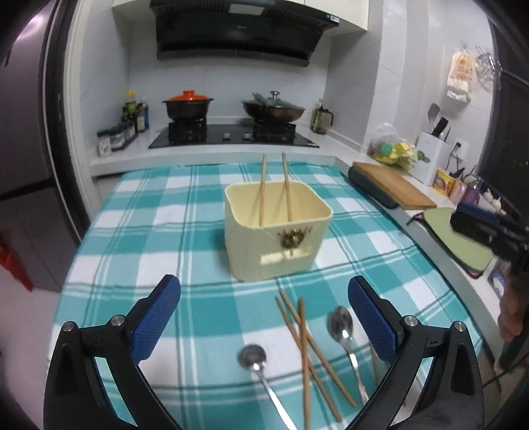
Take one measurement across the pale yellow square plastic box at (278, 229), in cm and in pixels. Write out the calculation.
True span ≈ 17.6 cm
Endpoints: (276, 181), (281, 275)
Apparent span = √((281 - 276)² + (275 - 181)²) = 94 px
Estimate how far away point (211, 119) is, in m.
1.103
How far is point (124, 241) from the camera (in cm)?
36.9
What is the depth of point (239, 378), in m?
0.205
